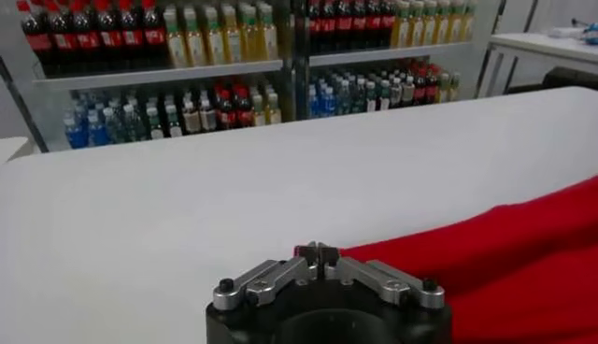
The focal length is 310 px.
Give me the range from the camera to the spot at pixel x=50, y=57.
104.7 centimetres or so.
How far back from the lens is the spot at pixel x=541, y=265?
Its depth is about 31.4 centimetres.
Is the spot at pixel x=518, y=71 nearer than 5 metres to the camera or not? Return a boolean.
True
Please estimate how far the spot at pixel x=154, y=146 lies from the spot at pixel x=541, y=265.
My estimate is 54.3 centimetres.
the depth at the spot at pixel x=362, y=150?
50.0 centimetres or so.
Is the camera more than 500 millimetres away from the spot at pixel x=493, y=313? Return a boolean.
False
